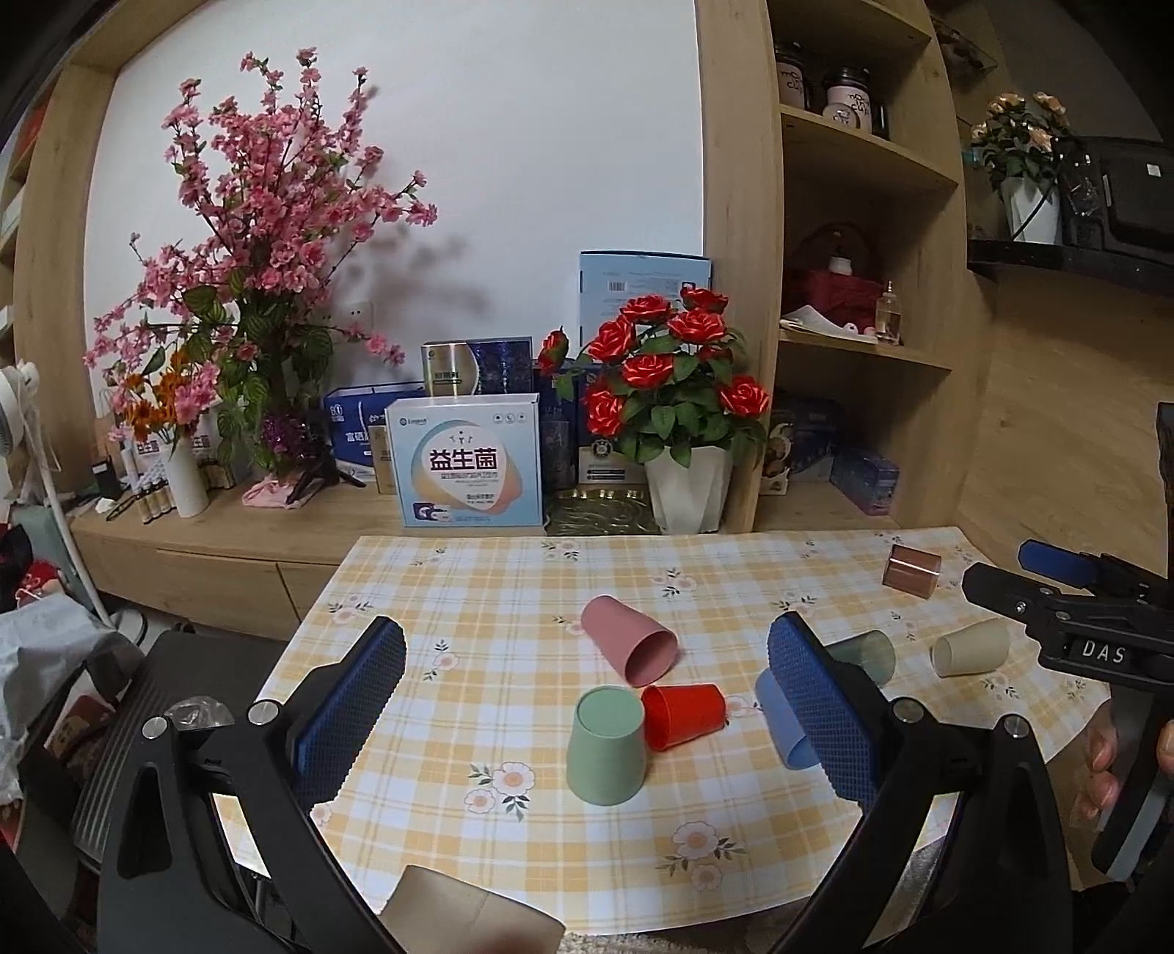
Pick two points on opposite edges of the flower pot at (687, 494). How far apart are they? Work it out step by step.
True size ≈ 13.3 cm
Edges: (650, 492), (727, 488)
Size in the image = √((727 - 650)² + (492 - 488)²) = 77 px
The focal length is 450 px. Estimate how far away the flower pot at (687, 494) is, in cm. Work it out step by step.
Depth = focal length × true size / size in the image = 450 × 13.3 / 77 = 77.7 cm
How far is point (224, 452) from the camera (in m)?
0.856
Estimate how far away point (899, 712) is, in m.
0.063
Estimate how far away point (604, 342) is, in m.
0.623
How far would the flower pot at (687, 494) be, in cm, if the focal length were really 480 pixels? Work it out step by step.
Depth = focal length × true size / size in the image = 480 × 13.3 / 77 = 82.9 cm
